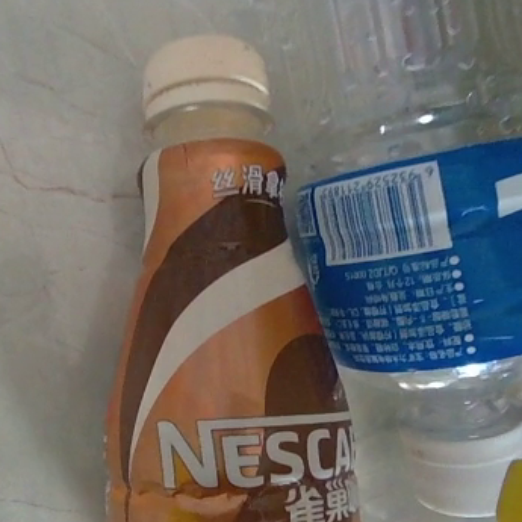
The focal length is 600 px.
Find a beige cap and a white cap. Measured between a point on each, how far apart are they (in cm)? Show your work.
Beige cap: pixel (212, 68), depth ≈ 14.0 cm
White cap: pixel (457, 474), depth ≈ 14.6 cm
Difference in the image plane ≈ 11.6 cm
Depth difference = 14.6 − 14.0 = 0.6 cm
Straight-line distance = √(difference in the image plane² + depth difference²) = √(11.6² + 0.6²) = 11.6 cm
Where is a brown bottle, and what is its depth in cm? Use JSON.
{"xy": [232, 509], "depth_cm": 10.9}
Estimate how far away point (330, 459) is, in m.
0.12
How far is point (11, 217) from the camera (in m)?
0.15
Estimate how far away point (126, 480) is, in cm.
12.0
